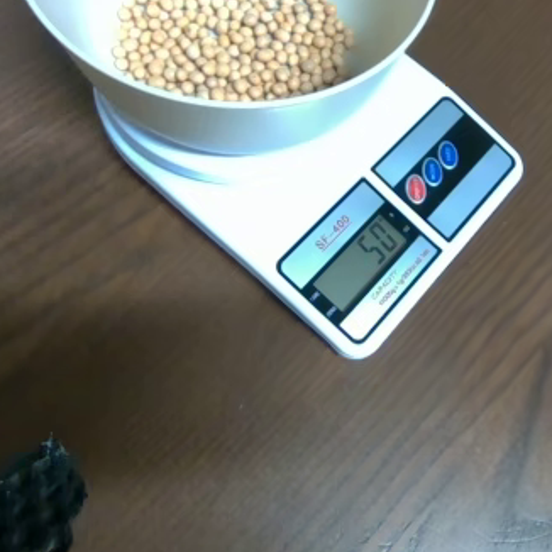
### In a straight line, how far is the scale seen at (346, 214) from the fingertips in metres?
0.190 m.

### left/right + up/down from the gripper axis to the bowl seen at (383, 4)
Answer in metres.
Right by 0.020 m / up by 0.076 m.

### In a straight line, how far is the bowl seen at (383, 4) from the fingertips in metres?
0.231 m.

